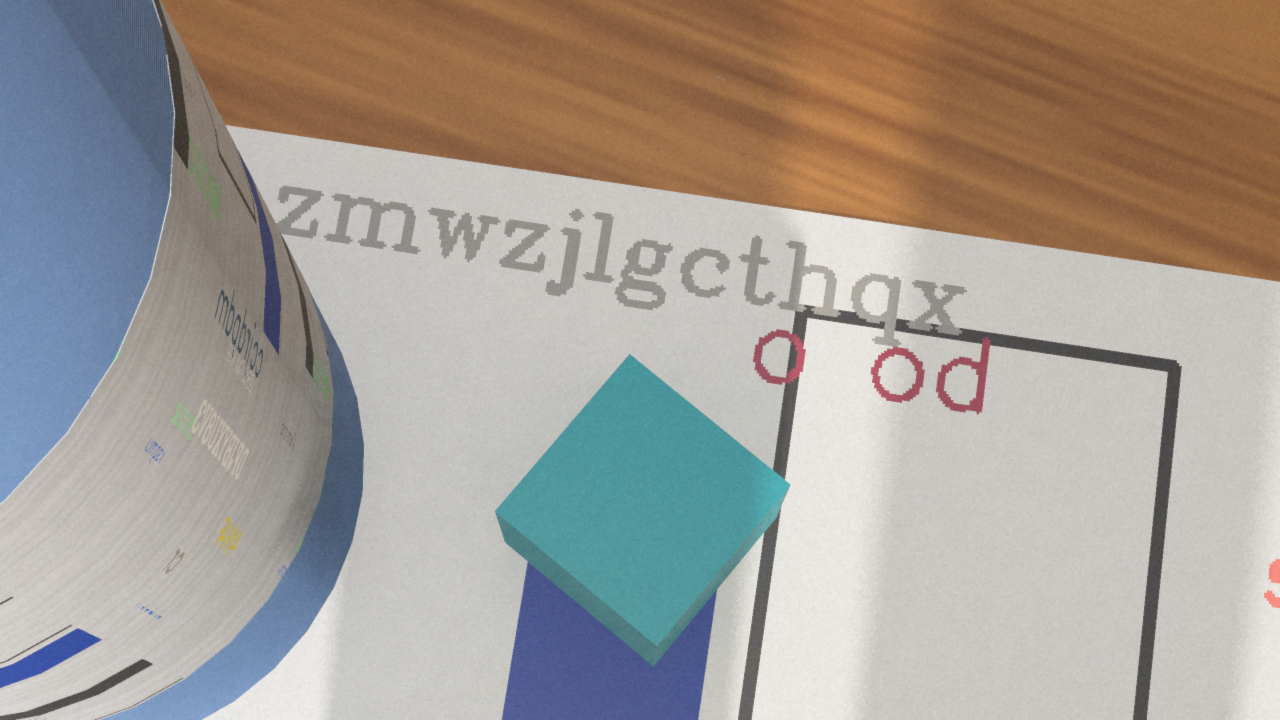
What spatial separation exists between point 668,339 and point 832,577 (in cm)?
4.5

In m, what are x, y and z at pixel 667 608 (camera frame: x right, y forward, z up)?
(0.004, 0.315, -0.035)

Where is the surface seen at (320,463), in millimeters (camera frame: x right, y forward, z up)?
(-43, 303, -14)

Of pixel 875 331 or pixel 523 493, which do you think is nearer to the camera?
pixel 523 493

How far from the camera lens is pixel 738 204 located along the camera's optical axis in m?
0.360

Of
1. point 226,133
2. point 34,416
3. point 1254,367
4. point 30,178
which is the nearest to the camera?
point 30,178

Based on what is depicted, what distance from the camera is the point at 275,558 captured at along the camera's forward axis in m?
0.295

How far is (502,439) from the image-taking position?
0.351 m

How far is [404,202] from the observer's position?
360 millimetres

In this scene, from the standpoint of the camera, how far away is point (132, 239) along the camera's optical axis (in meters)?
0.188

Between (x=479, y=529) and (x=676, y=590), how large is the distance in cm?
4.4

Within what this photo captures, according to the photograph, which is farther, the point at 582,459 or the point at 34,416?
the point at 582,459

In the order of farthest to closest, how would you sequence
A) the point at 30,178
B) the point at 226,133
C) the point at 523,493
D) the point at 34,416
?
1. the point at 523,493
2. the point at 226,133
3. the point at 34,416
4. the point at 30,178

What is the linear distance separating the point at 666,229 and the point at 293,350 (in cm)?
10.0

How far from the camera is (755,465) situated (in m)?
0.320

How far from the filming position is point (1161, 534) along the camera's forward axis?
13.73 inches

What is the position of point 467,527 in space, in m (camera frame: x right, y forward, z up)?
(-0.027, 0.348, -0.026)

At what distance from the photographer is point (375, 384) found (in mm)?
353

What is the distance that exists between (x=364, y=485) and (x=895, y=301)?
0.291 feet

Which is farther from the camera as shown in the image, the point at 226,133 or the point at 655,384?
the point at 655,384

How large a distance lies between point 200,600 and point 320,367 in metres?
0.039

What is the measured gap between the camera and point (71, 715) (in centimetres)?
28.9

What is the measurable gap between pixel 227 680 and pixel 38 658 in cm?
8.0
